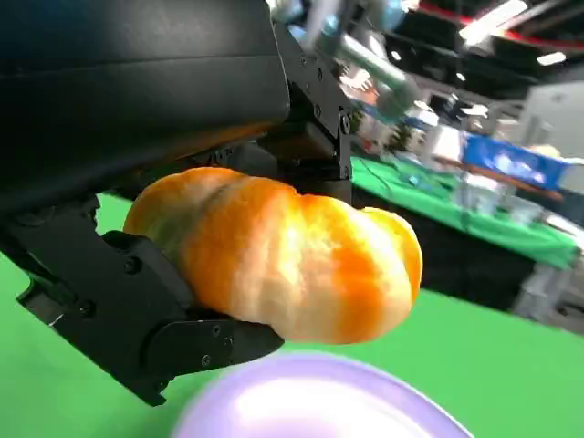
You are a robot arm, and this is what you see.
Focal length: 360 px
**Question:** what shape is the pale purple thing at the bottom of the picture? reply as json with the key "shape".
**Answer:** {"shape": "round"}

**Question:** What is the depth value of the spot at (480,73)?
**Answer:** about 4.276 m

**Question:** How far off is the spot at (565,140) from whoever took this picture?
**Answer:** about 1.205 m

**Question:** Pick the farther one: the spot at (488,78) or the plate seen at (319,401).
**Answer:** the spot at (488,78)

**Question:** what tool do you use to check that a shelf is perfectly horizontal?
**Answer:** a spirit level

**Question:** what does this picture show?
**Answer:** a black robot gripper is holding an orange and cream bread-like item above a green surface.

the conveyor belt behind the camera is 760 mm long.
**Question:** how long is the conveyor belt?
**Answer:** the conveyor belt is 760 mm long.

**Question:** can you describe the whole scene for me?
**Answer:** a dark gripper is up close, with something puffy and orange and cream between its jaws. below it there's a bright green surface with a pale purple rounded item partly in view. the background is a blurry indoor space with ceiling lights and another green-topped table with things on it.

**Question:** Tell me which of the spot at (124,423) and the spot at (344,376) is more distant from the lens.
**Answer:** the spot at (344,376)

